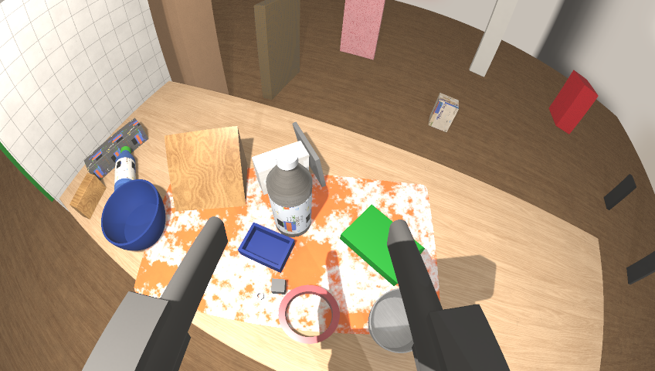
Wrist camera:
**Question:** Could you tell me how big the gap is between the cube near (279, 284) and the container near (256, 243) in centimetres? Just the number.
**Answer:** 1.6

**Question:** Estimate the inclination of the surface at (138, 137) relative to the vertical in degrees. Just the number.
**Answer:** 0

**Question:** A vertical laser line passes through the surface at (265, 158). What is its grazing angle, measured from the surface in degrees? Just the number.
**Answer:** 90

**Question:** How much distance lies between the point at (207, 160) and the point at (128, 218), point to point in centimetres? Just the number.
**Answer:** 23.7

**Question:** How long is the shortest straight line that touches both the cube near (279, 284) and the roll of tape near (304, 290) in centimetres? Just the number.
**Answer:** 0.5

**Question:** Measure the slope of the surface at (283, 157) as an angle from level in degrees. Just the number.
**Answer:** 0

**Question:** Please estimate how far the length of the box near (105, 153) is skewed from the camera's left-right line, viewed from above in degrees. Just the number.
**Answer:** 53

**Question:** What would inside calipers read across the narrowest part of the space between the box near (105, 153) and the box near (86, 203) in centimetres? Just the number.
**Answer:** 1.3

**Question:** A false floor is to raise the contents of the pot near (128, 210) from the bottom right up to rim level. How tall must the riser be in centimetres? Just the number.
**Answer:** 6.3

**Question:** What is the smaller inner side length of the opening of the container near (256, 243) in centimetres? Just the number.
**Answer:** 4.9

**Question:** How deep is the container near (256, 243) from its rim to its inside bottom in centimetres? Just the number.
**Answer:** 1.8

